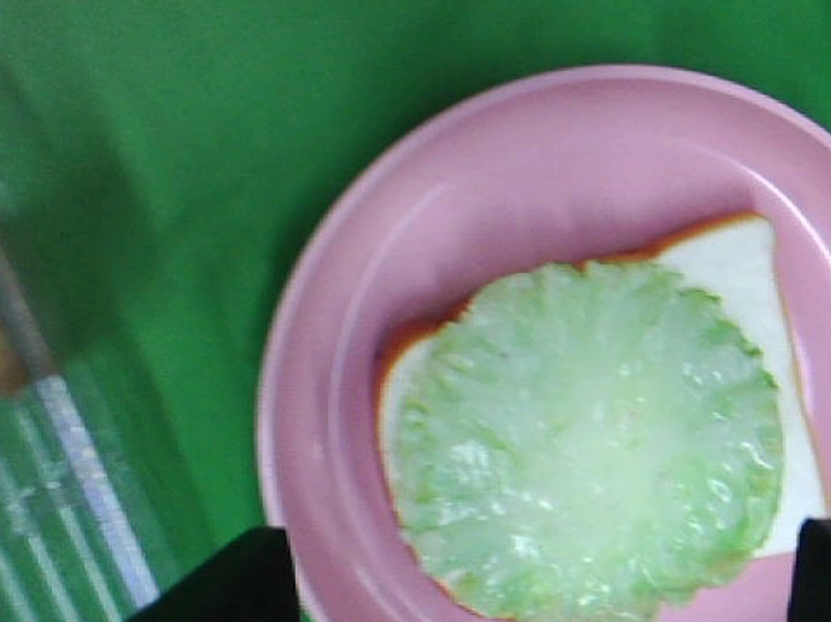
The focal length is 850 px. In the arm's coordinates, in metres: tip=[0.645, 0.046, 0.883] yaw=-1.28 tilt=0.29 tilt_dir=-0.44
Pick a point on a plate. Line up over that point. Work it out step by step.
Plate: at (581, 163)
Going straight down, the gripper lands at: (447, 405)
Offset right in the image ≈ 0.041 m
Offset up in the image ≈ 0.069 m
Image right, in the arm's axes = (cos(yaw), sin(yaw)) = (cos(-1.28), sin(-1.28)) = (0.287, -0.958)
Image up, in the arm's axes = (-sin(yaw), cos(yaw)) = (0.958, 0.287)
Move = offset right × image right + offset up × image up = 0.041 × (0.287, -0.958) + 0.069 × (0.958, 0.287) = (0.078, -0.019) m
New position = tip + move = (0.645, 0.046) + (0.078, -0.019) = (0.723, 0.027) m
Distance to move = √(0.078² + (-0.019)²) = 0.080 m
Already lined up (within 0.02 m)? 0.080 ≥ 0.02, so no
